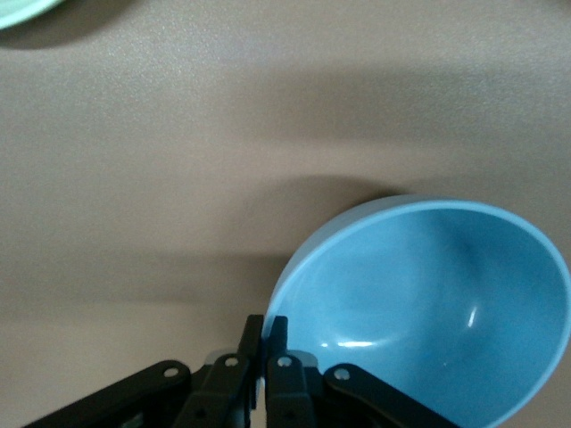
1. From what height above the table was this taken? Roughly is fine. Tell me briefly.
The lens's height over the table is 17 centimeters.
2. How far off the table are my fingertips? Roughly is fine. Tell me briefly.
To bring its tips level with the table, the hand must descend 4 centimeters.
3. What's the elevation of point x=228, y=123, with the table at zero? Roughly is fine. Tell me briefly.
Point x=228, y=123 is 0 centimeters above the table.
